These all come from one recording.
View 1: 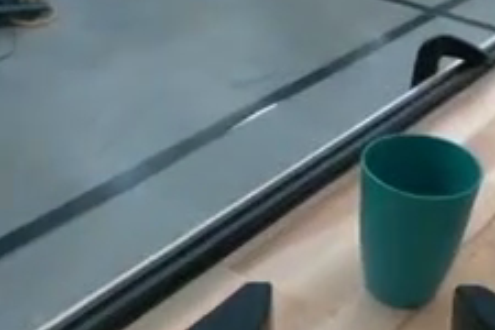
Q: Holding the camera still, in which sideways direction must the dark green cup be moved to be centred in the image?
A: left
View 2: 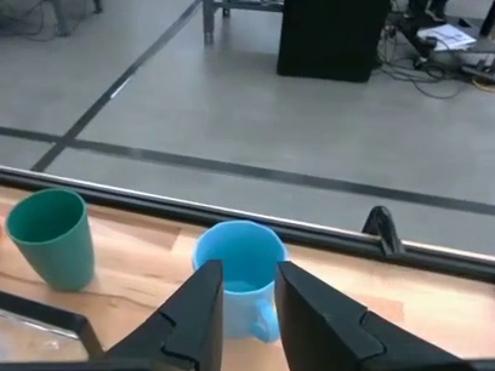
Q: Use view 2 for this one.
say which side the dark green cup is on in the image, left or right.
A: left
